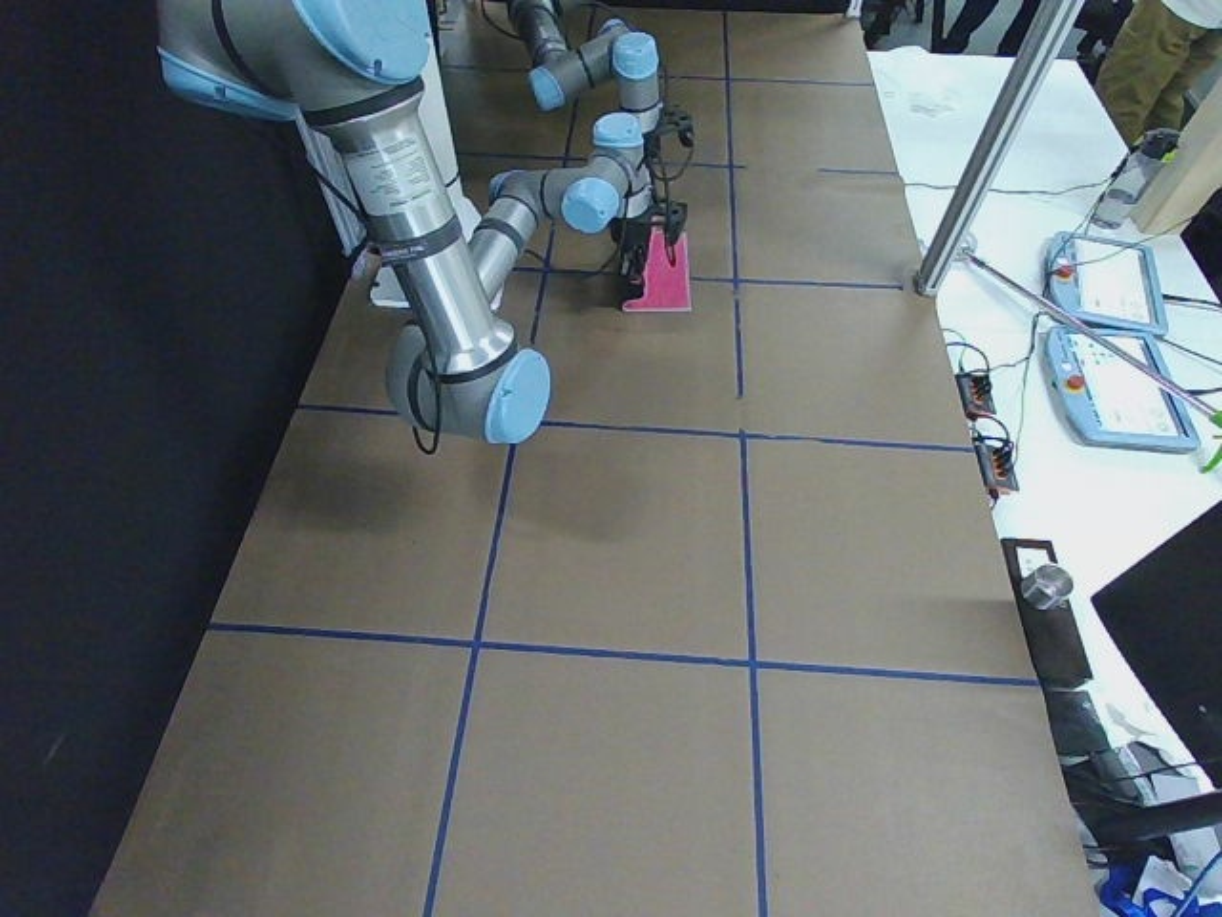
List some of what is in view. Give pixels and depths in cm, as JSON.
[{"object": "black flat box", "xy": [1056, 644], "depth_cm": 106.2}, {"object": "silver metal cylinder", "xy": [1045, 587], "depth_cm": 108.9}, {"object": "aluminium frame post", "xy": [991, 161], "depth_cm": 117.6}, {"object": "black monitor", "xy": [1163, 616], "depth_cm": 88.3}, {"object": "clear water bottle", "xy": [1119, 207], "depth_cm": 164.5}]
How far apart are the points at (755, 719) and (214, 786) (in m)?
0.718
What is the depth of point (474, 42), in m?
2.048
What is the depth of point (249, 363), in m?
1.275
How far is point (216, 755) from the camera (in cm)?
93.7
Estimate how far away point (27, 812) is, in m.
0.848
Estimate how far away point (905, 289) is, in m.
1.446
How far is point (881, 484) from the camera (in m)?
1.185
